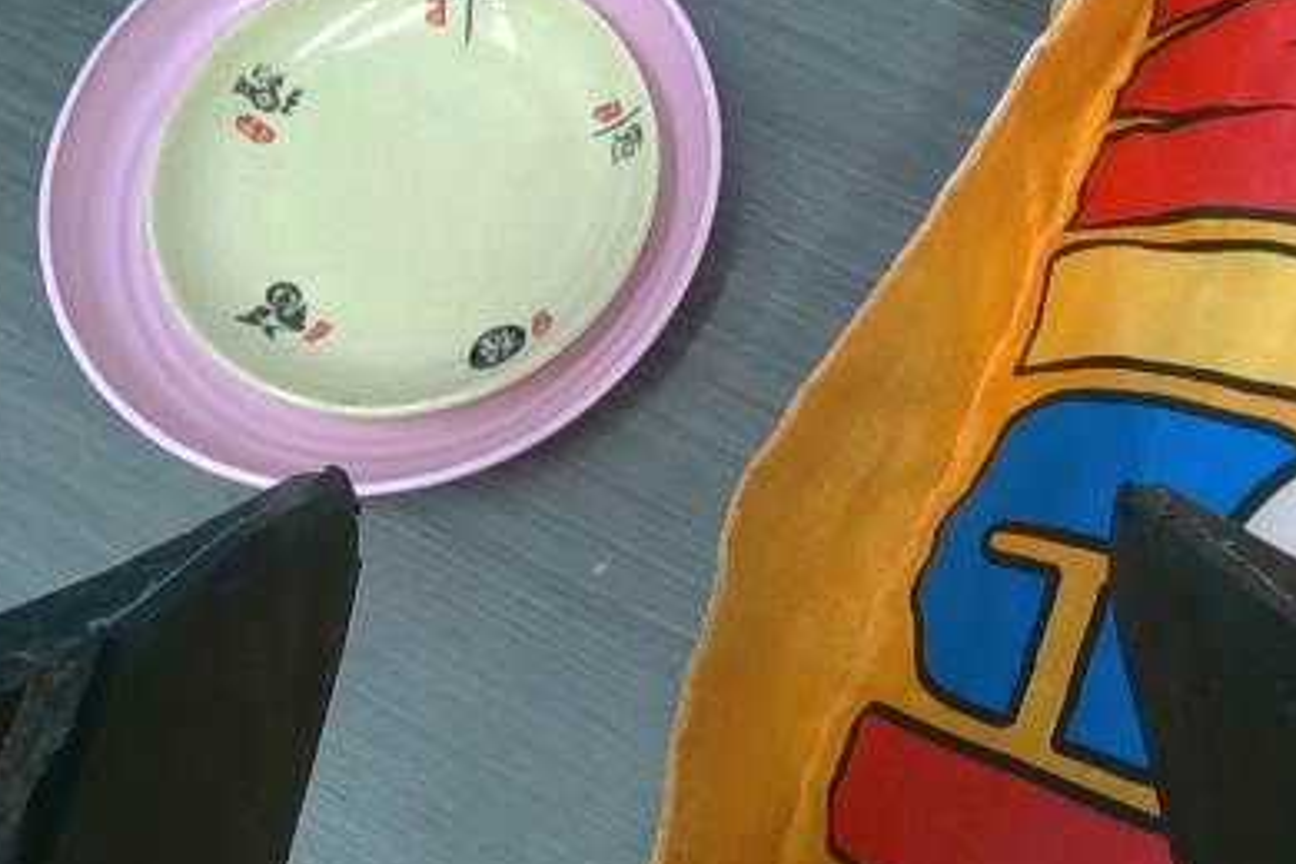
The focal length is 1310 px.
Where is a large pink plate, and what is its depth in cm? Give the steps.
Pixel: (134, 353)
Endpoints: (41, 187), (716, 187)
Size in the image = 716 - 41 = 675 px
True size ≈ 19.7 cm
Depth = focal length · true size / size in the image = 1310 · 19.7 / 675 = 38.2 cm
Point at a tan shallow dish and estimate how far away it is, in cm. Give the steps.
Pixel: (407, 164)
Endpoints: (151, 184), (656, 184)
Size in the image = 656 - 151 = 505 px
True size ≈ 15.0 cm
Depth = focal length · true size / size in the image = 1310 · 15.0 / 505 = 38.9 cm
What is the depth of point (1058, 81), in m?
0.253
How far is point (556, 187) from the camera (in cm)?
38.7
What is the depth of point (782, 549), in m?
0.220
